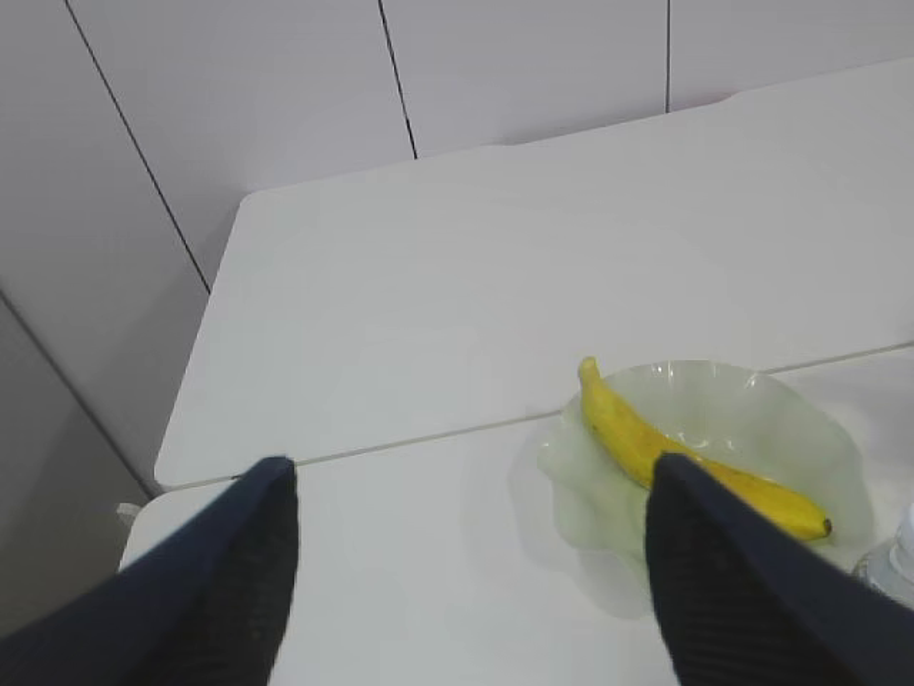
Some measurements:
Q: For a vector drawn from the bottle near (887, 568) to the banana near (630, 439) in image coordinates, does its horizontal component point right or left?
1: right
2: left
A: 2
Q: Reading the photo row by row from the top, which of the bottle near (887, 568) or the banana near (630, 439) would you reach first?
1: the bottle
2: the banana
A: 2
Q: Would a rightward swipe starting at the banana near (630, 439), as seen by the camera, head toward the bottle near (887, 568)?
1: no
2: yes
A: 2
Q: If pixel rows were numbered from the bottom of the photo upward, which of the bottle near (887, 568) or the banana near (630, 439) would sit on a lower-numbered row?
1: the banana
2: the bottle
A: 2
